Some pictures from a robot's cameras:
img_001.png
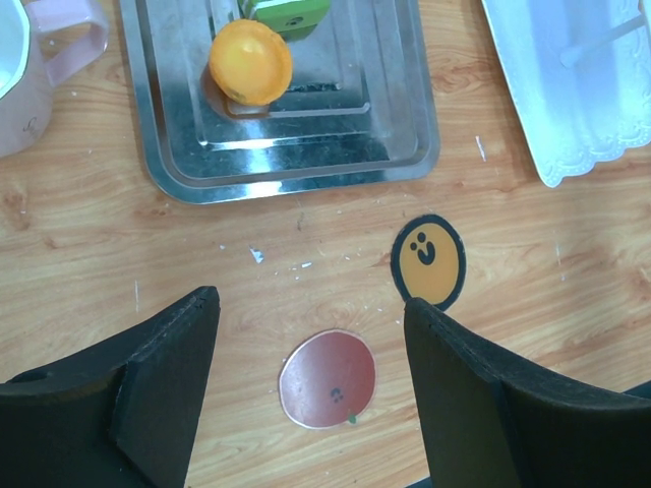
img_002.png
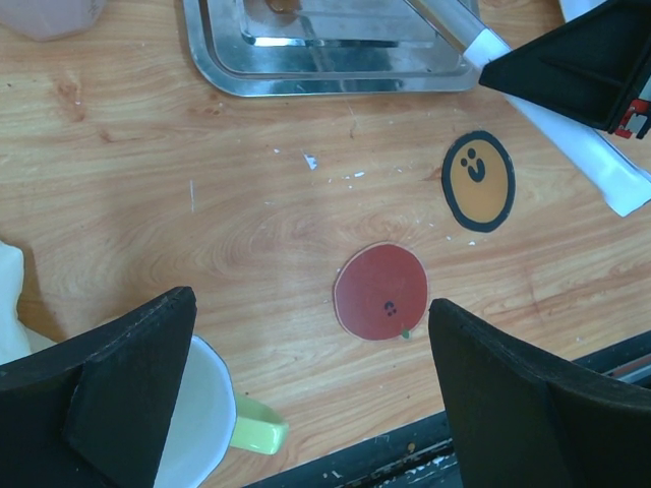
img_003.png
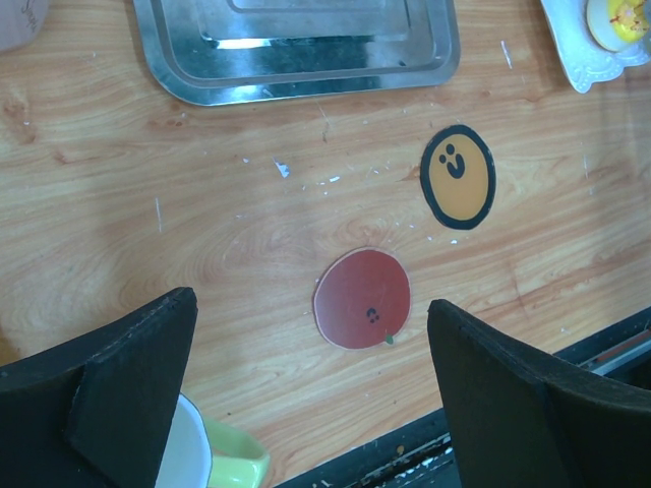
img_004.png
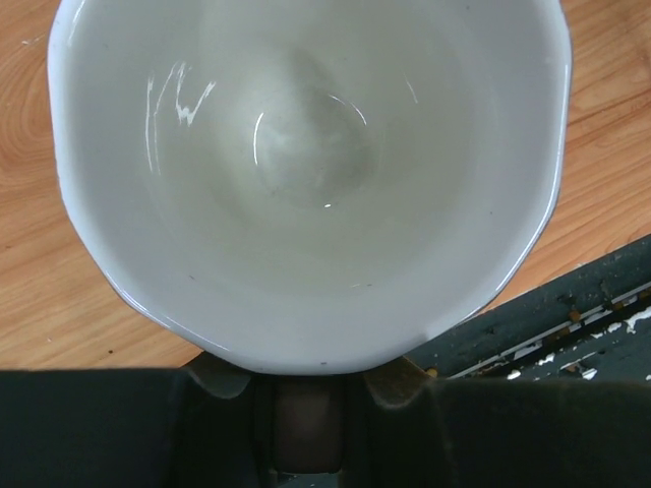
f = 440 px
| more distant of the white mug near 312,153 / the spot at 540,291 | The spot at 540,291 |
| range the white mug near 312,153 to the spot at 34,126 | 13.0 cm |
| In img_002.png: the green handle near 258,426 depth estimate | 21.7 cm |
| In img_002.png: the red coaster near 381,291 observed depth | 36.0 cm |
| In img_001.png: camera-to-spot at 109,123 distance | 30.9 cm |
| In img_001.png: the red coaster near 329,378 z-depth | 36.4 cm |
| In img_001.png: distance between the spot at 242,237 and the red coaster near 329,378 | 13.8 cm |
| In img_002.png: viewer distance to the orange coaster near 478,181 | 40.1 cm |
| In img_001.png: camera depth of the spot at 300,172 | 36.3 cm |
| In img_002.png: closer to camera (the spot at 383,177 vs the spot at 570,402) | The spot at 570,402 |
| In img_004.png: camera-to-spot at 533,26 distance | 8.4 cm |
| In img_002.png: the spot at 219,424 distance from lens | 19.7 cm |
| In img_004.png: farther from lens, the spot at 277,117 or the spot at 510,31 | The spot at 277,117 |
